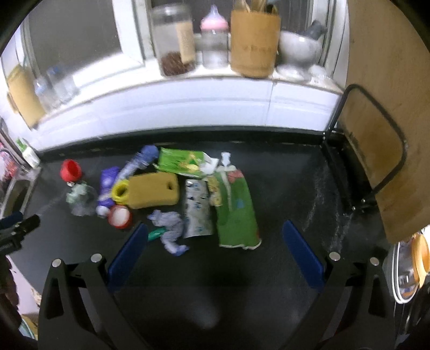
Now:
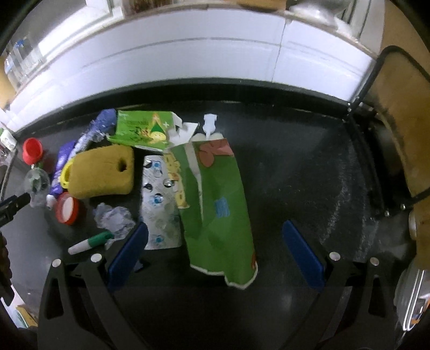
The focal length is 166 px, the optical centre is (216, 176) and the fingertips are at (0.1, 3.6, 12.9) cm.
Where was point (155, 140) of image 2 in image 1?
[191, 169]
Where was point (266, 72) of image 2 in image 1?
[261, 120]
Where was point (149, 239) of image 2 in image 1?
[193, 229]
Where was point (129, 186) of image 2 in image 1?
[177, 198]
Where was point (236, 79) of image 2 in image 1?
[241, 126]
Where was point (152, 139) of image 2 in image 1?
[189, 169]
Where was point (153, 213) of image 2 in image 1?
[196, 214]
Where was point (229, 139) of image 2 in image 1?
[239, 168]
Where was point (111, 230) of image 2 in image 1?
[167, 226]
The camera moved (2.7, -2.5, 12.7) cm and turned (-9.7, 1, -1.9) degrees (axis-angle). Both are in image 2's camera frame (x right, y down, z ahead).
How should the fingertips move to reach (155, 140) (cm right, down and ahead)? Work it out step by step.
Same point in image 1: (191, 169)
Lens distortion: too large to triangulate
Depth by eye ~ 20.9 cm
Right of the camera ~ -8.3 cm
Down from the camera ~ -4.9 cm
From the fingertips = (right, down, depth) - fingertips = (-8.3, -4.9, 20.9) - (0.1, 3.6, 12.9) = (-8.4, -8.5, 8.0) cm
Between the fingers? no
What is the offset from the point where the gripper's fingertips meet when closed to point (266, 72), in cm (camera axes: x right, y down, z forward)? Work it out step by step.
Same point in image 1: (261, 120)
Lens distortion: too large to triangulate
Depth by eye ~ 22.7 cm
Right of the camera ~ 8.4 cm
Down from the camera ~ -17.4 cm
From the fingertips = (right, down, depth) - fingertips = (8.4, -17.4, 22.7) - (0.1, 3.6, 12.9) = (8.3, -21.0, 9.8) cm
Between the fingers? no
